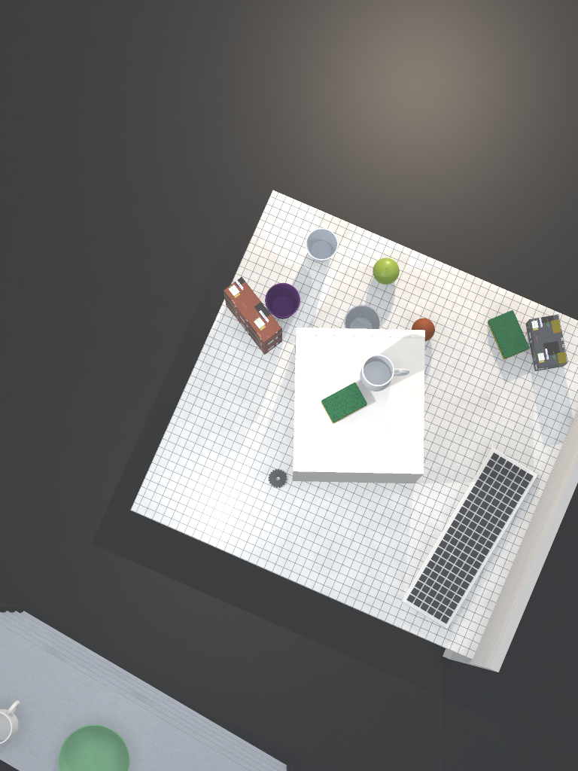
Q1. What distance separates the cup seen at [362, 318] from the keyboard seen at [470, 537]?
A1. 0.60 m

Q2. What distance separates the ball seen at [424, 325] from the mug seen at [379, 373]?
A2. 0.33 m

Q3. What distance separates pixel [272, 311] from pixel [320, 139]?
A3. 1.04 m

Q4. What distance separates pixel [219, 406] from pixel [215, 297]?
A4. 0.90 m

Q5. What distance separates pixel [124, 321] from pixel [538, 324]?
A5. 1.39 m

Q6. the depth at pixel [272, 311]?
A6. 4.65 m

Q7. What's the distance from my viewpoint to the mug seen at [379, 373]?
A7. 4.31 m

